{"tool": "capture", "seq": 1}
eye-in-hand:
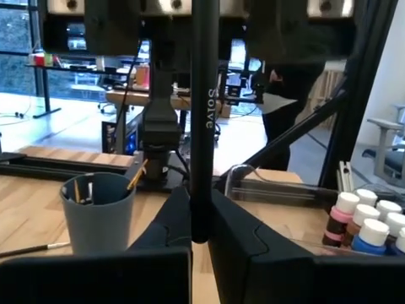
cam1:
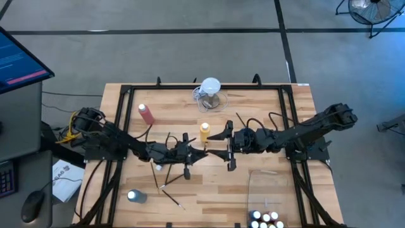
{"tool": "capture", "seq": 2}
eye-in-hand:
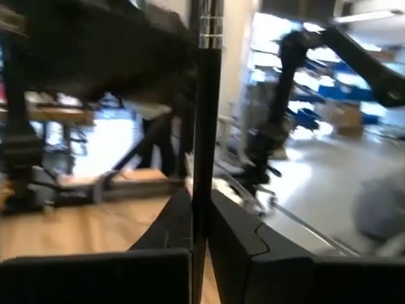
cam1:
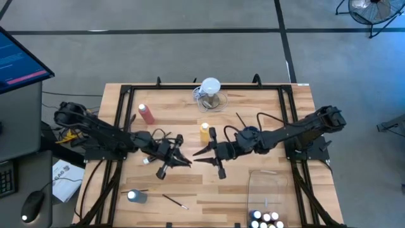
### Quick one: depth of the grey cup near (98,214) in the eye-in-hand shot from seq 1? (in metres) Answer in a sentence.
The camera sees the grey cup near (98,214) in the eye-in-hand shot from seq 1 at a depth of 0.30 m.

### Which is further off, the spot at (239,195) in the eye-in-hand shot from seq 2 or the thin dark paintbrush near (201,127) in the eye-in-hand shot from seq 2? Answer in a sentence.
Of the spot at (239,195) in the eye-in-hand shot from seq 2 and the thin dark paintbrush near (201,127) in the eye-in-hand shot from seq 2, the more distant from the viewpoint is the spot at (239,195) in the eye-in-hand shot from seq 2.

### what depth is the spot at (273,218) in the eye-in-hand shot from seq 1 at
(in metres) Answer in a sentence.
The depth of the spot at (273,218) in the eye-in-hand shot from seq 1 is 0.52 m.

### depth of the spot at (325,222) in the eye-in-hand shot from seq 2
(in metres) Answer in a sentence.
From where the picture was taken, the spot at (325,222) in the eye-in-hand shot from seq 2 is about 2.41 m away.

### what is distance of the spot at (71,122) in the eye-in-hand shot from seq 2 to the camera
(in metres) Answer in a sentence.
The spot at (71,122) in the eye-in-hand shot from seq 2 has a depth from the camera of 1.72 m.

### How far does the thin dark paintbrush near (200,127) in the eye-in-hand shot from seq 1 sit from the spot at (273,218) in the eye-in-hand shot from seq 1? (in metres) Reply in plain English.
Straight-line distance, the spot at (273,218) in the eye-in-hand shot from seq 1 to the thin dark paintbrush near (200,127) in the eye-in-hand shot from seq 1: 0.48 m.

